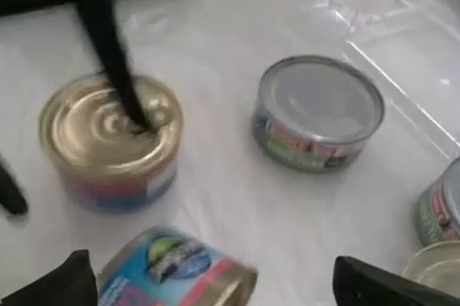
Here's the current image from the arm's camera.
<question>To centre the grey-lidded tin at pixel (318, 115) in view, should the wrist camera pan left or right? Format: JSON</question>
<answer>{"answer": "right"}</answer>
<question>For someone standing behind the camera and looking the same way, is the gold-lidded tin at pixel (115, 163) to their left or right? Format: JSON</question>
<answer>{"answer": "left"}</answer>
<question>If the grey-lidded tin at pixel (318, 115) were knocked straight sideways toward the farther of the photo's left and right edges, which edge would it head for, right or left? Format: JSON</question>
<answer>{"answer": "left"}</answer>
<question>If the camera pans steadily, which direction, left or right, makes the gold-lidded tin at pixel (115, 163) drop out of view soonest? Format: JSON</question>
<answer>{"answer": "right"}</answer>
